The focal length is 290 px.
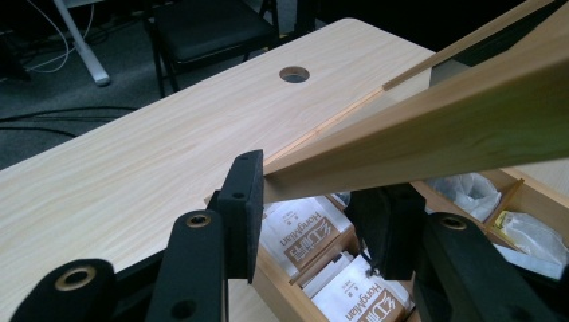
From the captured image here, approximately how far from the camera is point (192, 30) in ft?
3.294

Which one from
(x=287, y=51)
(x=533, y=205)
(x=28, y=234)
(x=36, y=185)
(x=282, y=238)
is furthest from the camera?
(x=287, y=51)

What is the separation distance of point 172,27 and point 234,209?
3.657 ft

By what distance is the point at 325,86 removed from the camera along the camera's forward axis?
46.1 cm

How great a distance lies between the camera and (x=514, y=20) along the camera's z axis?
8.56 inches

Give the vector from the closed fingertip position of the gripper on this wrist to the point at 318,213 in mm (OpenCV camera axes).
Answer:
(17, 34, 118)

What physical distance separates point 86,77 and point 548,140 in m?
1.886

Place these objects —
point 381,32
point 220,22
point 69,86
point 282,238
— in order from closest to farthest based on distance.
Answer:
point 282,238
point 381,32
point 220,22
point 69,86

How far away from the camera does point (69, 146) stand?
0.368m

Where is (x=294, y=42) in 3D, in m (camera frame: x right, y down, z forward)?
(0.019, -0.226, 0.551)

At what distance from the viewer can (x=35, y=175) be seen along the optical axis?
33.7cm

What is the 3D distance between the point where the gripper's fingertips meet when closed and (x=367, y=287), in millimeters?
141

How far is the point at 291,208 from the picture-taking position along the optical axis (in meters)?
0.235

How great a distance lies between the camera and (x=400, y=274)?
0.080 meters

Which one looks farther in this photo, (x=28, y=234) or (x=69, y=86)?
(x=69, y=86)

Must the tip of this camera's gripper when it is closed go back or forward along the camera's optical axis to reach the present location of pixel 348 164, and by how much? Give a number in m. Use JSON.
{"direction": "back", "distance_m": 0.040}

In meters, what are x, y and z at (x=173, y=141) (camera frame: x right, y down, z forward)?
(-0.143, -0.025, 0.376)

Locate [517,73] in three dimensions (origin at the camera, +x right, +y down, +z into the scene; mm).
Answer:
(32, -12, 39)

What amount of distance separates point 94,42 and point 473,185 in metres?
2.120

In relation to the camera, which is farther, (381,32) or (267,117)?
(381,32)

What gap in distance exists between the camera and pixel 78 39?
1577 millimetres

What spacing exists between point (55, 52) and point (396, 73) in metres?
1.971

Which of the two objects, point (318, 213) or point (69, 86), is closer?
point (318, 213)

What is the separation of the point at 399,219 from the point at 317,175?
25 millimetres

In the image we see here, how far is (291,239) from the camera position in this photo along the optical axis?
22.1cm

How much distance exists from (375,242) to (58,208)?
0.350 m

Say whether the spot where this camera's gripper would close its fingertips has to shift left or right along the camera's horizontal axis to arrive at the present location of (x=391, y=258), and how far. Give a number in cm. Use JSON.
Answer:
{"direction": "right", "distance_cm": 1.9}
